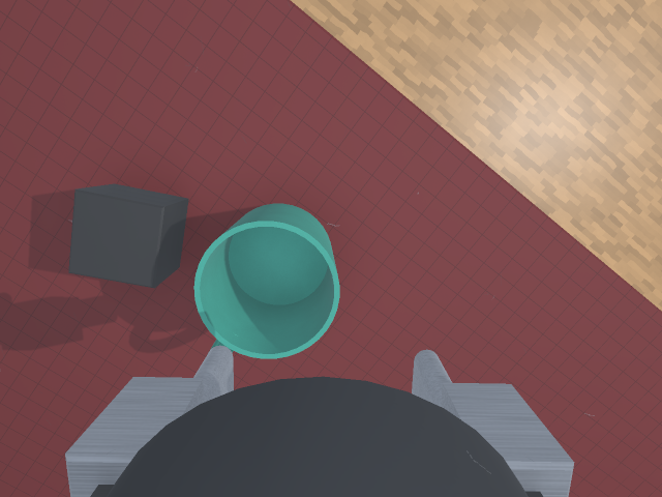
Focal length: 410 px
Prompt: Which side of the fingers is the mug near <269, 283> on, and how far over?
Response: 4.2 cm left

Prompt: How should the TCP move vertically in its camera image, up or down, to point straight at the block near <126, 234>?
Response: up

Prompt: What lateral offset do the fingertips have to make up to be aligned with point <27, 339>?
Response: 22.3 cm left

Prompt: Forward distance along the tool axis, fingertips to point <27, 339>?
Response: 15.7 cm

